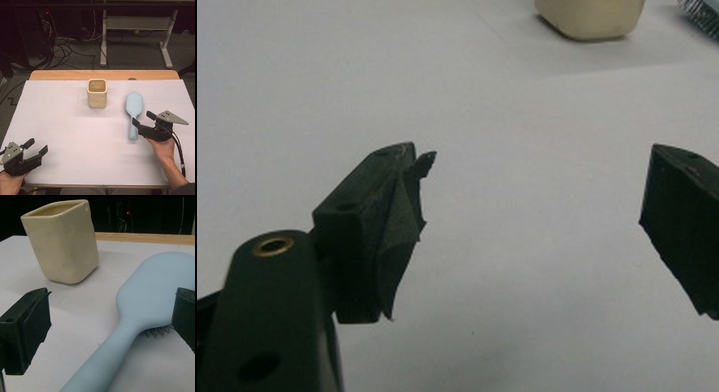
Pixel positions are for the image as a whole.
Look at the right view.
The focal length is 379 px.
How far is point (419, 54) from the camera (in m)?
0.280
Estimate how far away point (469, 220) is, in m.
0.171
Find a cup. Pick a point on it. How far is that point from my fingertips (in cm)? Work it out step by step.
Where the fingertips would meet: at (530, 179), depth: about 10.8 cm
Cup: at (591, 7), depth: about 30.8 cm
Forward = object depth - fingertip depth = 30.8 - 10.8 = 20.0 cm
Right of the fingertips: about 5.8 cm
Down from the fingertips: about -14.9 cm
Distance = sqrt(forward^2 + right^2 + down^2) = sqrt(20.0^2 + 5.8^2 + (-14.9)^2) = 25.6 cm
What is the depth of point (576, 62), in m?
0.308
